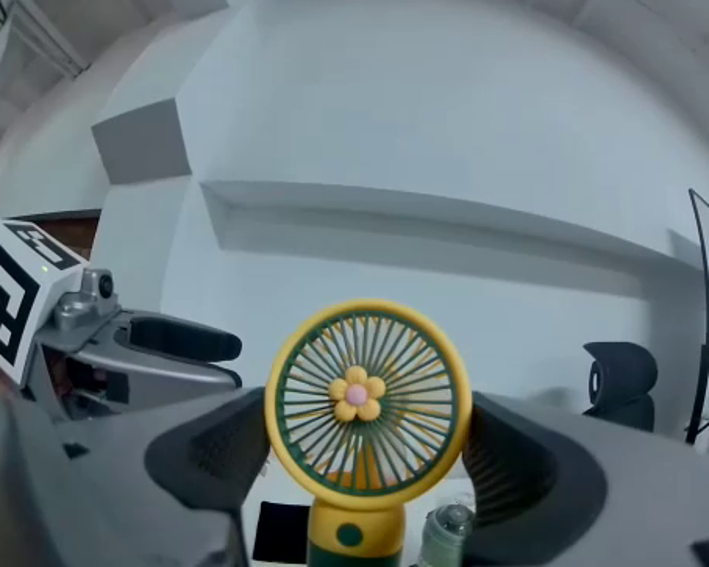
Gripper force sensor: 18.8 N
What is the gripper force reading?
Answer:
18.8 N
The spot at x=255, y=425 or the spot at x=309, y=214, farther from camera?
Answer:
the spot at x=309, y=214
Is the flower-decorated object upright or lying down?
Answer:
It is upright, with its handle pointing down.
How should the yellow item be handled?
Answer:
Grip its round rim gently so the thin plastic bars don't crack.
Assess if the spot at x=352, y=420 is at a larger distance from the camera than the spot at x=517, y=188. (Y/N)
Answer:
N
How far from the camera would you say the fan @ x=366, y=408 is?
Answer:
roughly 75 millimetres
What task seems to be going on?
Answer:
Picking up a handheld fan
